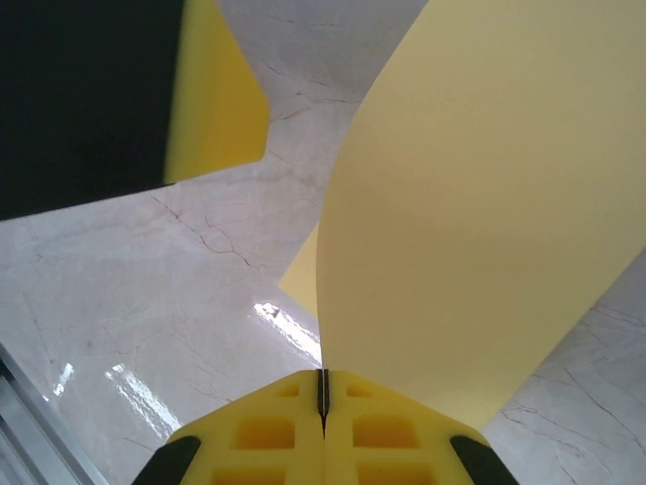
the sheet seen at (x=485, y=223) camera range:
145 mm
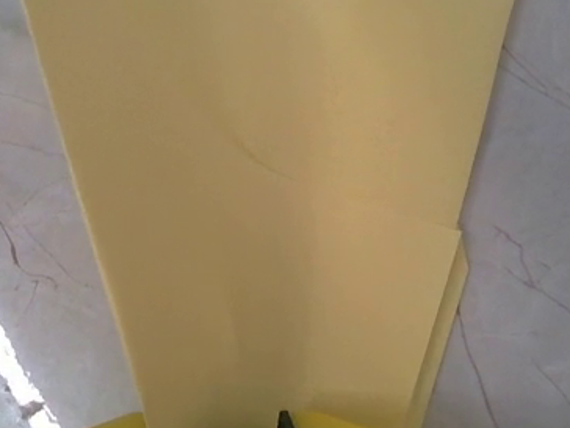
the yellow paper sheet seen at (x=254, y=115) camera range:
111 mm
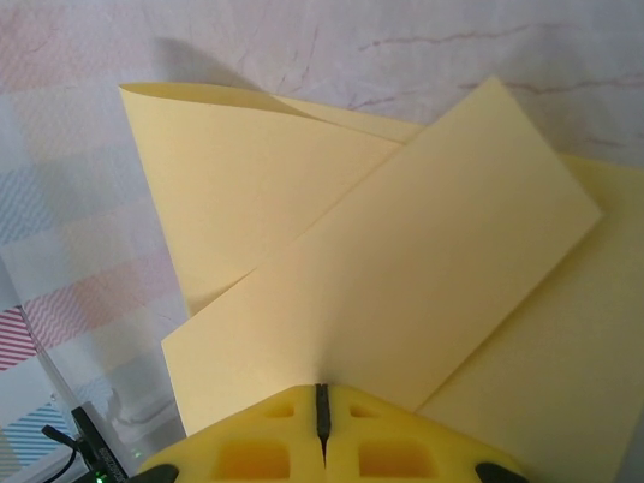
the yellow paper seen at (x=421, y=257) camera range:
63 mm
